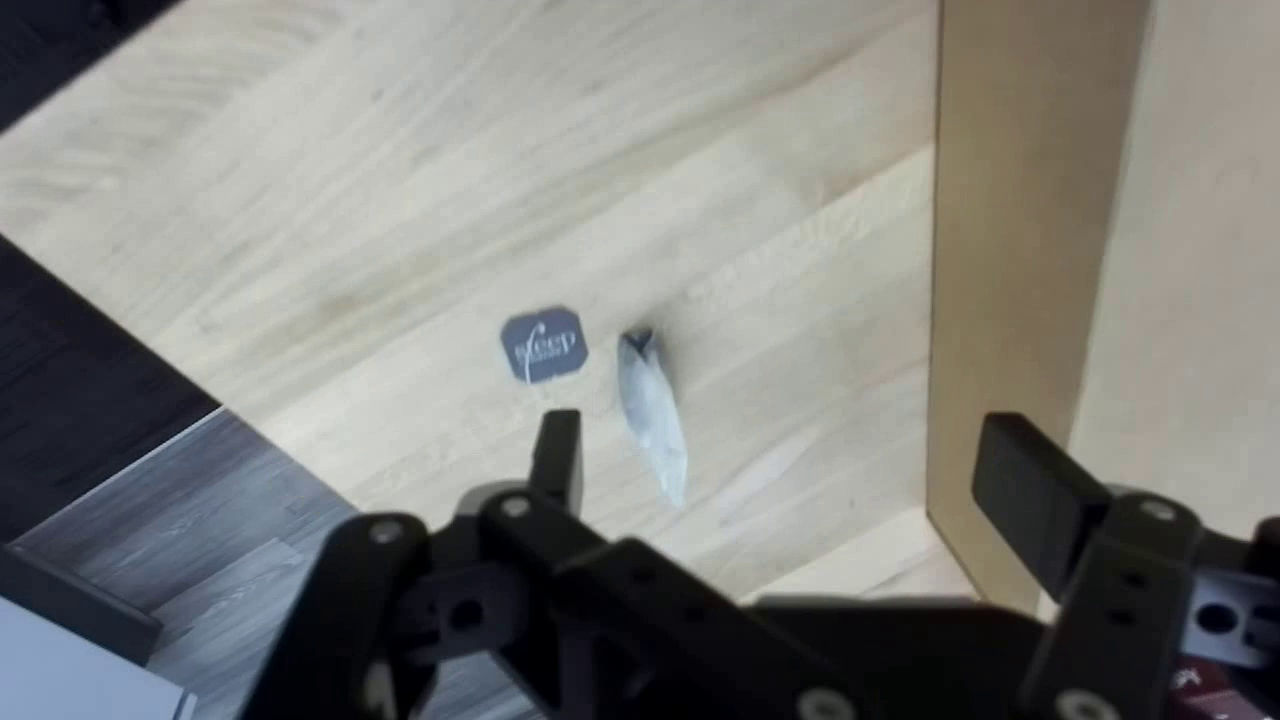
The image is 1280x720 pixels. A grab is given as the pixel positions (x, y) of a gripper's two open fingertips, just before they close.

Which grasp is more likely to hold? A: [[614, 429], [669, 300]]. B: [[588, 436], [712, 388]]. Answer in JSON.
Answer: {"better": "B", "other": "slips"}

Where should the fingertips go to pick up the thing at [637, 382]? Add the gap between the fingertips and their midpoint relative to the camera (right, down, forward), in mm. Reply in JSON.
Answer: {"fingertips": [[600, 429], [700, 398]], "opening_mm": 40, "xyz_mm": [2, 20, 280]}

